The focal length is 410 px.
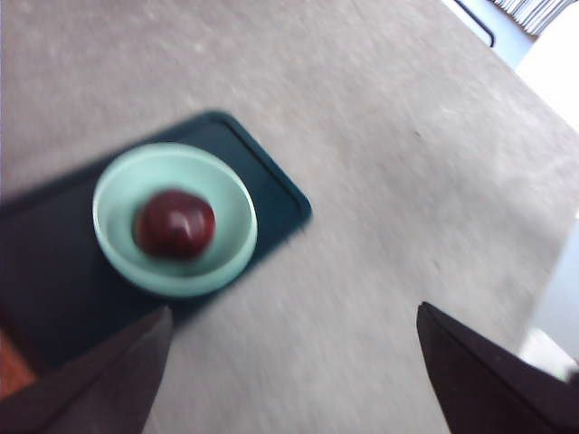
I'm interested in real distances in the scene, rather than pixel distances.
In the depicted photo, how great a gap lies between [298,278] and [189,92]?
24.0 centimetres

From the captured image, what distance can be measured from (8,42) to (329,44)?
39.7 centimetres

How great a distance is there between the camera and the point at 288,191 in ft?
1.44

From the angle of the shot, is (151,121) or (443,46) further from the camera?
(443,46)

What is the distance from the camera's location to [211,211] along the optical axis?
0.35 meters

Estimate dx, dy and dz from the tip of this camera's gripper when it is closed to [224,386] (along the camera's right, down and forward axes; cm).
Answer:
(-5.8, 10.5, 20.5)

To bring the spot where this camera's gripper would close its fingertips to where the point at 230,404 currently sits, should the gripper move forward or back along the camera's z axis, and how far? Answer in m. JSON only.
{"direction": "forward", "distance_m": 0.200}

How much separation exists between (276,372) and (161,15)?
43.1 cm

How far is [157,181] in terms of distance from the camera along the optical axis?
357 mm

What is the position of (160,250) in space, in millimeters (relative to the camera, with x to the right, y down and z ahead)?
(-108, 26, 327)

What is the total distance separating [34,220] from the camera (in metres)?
0.33

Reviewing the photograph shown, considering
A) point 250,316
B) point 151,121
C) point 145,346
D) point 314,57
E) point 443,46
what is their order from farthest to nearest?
point 443,46
point 314,57
point 151,121
point 250,316
point 145,346

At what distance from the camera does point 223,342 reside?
344mm

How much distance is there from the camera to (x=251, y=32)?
551 mm

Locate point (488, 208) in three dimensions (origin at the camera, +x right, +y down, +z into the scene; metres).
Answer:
(0.261, -0.012, 0.562)

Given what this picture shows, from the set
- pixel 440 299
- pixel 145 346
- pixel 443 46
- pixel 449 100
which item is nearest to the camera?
pixel 145 346

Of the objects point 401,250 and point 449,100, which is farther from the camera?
point 449,100

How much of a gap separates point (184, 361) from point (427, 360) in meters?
0.26

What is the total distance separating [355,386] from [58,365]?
238 mm

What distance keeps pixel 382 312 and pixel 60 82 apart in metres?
0.39

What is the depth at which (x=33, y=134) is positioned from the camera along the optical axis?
0.37 meters

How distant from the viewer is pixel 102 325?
314mm

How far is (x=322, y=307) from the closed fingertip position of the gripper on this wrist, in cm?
27.7

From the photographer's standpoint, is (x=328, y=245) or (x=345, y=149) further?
(x=345, y=149)

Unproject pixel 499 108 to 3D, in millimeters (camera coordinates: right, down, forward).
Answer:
(347, -187, 704)

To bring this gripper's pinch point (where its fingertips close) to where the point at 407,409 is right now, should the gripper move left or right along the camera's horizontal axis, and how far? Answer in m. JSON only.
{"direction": "right", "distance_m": 0.101}

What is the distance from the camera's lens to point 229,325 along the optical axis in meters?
0.35
